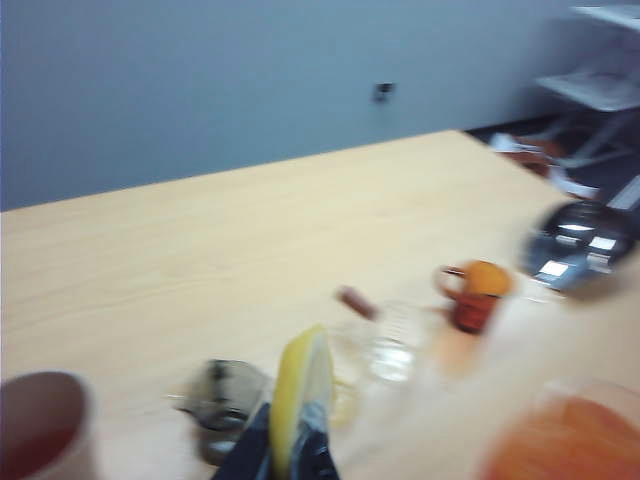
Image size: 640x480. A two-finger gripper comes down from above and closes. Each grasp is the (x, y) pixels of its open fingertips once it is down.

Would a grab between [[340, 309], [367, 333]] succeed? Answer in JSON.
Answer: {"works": false, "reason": "too_narrow"}

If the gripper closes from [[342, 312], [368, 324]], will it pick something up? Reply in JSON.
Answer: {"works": false, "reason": "too_narrow"}

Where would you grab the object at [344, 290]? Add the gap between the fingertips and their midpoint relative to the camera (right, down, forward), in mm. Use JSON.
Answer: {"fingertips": [[325, 299], [388, 341]], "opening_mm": 82, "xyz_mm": [28, 82, 474]}

